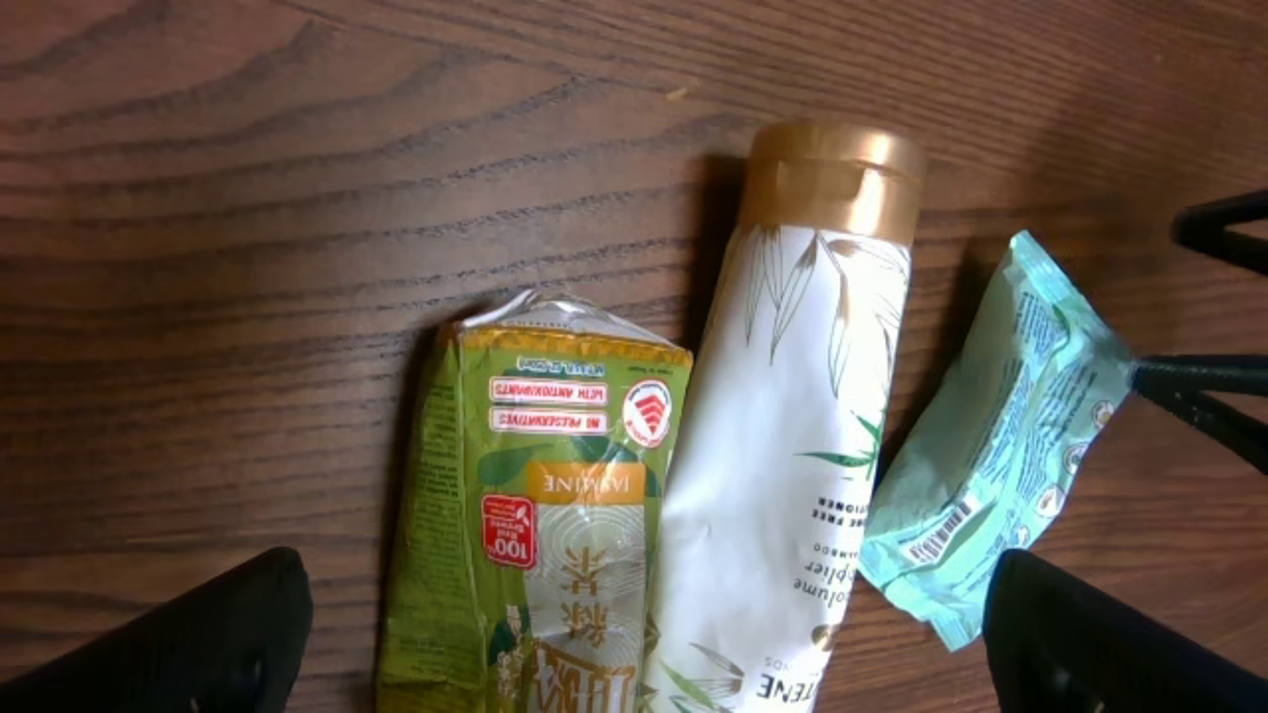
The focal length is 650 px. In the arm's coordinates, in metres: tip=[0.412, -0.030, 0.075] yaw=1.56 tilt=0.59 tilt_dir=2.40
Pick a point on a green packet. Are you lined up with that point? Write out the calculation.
Green packet: pixel (979, 478)
Going straight down, the gripper lands at: (554, 519)
Error right in the picture ~ 0.150 m
Error up in the picture ~ -0.007 m (measured in the arm's xy plane; from this camera angle, the point appears above the landing spot)
Picture right, in the arm's axes = (cos(yaw), sin(yaw)) = (cos(1.56), sin(1.56)) = (0.011, 1.000)
Picture up, in the arm's axes = (-sin(yaw), cos(yaw)) = (-1.000, 0.011)
Move = error right * picture right + error up * picture up = 0.150 * (0.011, 1.000) + (-0.007) * (-1.000, 0.011) = (0.009, 0.150) m
Goal = tip + move = (0.412, -0.030) + (0.009, 0.150) = (0.421, 0.120) m
Length of the move = sqrt(0.009**2 + 0.150**2) = 0.150 m
Lined up (within 0.02 m)? 0.150 >= 0.02, so no
